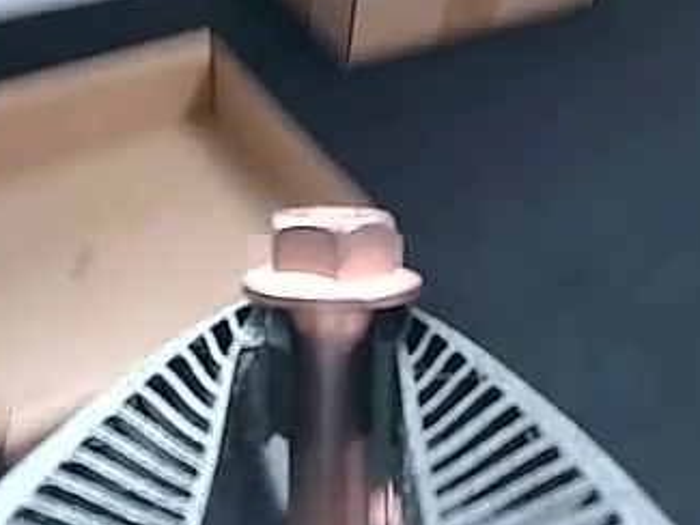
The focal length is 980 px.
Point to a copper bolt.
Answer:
(328, 392)

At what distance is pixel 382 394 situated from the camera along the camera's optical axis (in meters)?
0.125

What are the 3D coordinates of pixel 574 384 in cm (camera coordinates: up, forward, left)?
(-5.3, 43.5, -9.9)

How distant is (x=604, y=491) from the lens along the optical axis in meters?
0.091

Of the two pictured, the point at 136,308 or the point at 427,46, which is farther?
the point at 427,46

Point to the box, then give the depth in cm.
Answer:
(57, 209), 46.8 cm

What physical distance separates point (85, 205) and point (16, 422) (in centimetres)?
13.2

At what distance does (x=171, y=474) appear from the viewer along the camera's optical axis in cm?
9.8

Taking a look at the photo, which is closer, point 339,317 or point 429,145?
point 339,317

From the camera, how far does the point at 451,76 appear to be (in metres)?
0.605

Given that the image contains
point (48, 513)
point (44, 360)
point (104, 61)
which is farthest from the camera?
point (104, 61)

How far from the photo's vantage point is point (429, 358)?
0.115 m

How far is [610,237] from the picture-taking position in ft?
1.689

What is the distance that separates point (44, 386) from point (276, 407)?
0.298 m

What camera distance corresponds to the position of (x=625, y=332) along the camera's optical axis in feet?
1.524

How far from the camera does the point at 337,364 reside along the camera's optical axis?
0.122 metres

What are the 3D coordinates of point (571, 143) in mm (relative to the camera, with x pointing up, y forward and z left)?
(71, 573, -132)

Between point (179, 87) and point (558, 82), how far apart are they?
0.252 meters

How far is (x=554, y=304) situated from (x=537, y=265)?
0.026 metres
